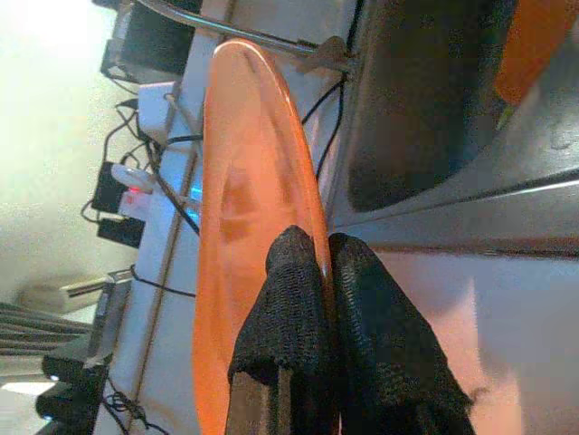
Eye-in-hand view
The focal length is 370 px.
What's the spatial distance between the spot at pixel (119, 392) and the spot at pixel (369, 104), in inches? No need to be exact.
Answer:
around 19 in
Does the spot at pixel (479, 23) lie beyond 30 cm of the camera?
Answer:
yes
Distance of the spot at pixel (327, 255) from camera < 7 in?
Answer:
yes
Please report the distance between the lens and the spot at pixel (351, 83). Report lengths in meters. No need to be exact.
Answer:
around 0.52 m
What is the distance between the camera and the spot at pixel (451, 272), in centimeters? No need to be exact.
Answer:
around 16 cm
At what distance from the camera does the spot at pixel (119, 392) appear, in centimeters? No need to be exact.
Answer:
around 47 cm
